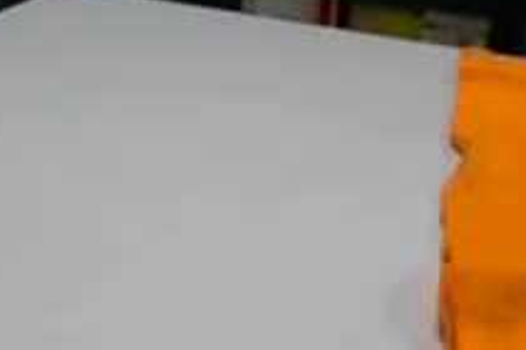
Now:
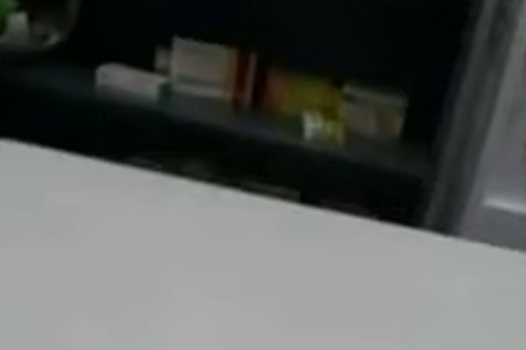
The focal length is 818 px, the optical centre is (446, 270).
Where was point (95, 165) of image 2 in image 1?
[174, 8]
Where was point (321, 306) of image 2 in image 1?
[393, 102]
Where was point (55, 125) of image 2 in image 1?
hidden
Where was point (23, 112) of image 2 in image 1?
hidden
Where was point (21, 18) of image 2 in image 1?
out of view
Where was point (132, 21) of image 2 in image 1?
out of view
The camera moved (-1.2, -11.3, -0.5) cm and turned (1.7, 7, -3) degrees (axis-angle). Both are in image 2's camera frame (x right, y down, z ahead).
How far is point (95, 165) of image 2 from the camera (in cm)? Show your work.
Same point in image 1: (174, 8)
Lens distortion: small
With the camera's turn undone = (174, 8) rotated by (-1.7, -7, 3) degrees = (75, 5)
Shift in y = 5 − 165 = -160 px
Pixels from centre = 5 − 270 = -265 px
Depth = (focal length × move down − pixels from centre × move ahead) ÷ shift = (818 × (-11.3) − (-265) × (-0.5)) ÷ (-160) = (-9243.4 − 132.5) ÷ (-160) = -9375.9 ÷ (-160) = 58.6 cm
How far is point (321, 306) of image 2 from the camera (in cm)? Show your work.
Same point in image 1: (393, 102)
Lens distortion: small
With the camera's turn undone = (393, 102) rotated by (-1.7, -7, 3) degrees = (300, 120)
Shift in y = 120 − 306 = -186 px
Pixels from centre = 120 − 270 = -150 px
Depth = (focal length × move down − pixels from centre × move ahead) ÷ shift = (818 × (-11.3) − (-150) × (-0.5)) ÷ (-186) = (-9243.4 − 75) ÷ (-186) = -9318.4 ÷ (-186) = 50.1 cm
